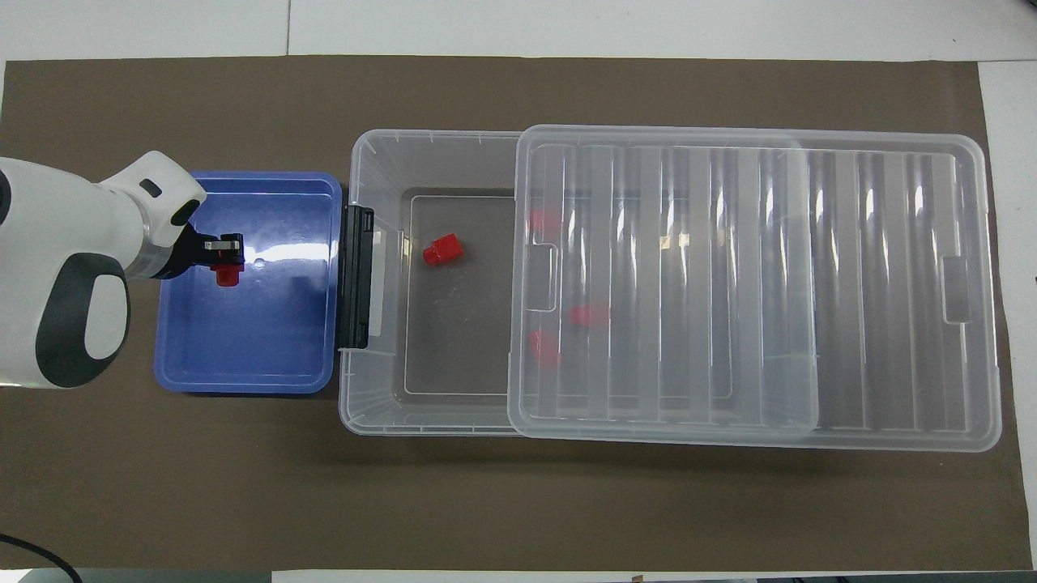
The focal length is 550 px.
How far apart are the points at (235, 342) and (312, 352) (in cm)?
11.9
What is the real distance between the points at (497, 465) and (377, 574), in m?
0.233
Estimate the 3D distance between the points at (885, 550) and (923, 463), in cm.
14.0
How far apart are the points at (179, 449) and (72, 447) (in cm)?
16.5
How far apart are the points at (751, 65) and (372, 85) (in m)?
0.610
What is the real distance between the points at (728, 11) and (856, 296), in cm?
53.0
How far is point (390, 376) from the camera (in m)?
0.841
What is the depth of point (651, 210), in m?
0.693
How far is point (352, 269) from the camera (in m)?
0.693
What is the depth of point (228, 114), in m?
0.888
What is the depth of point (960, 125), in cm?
88.2
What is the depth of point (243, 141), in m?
0.883
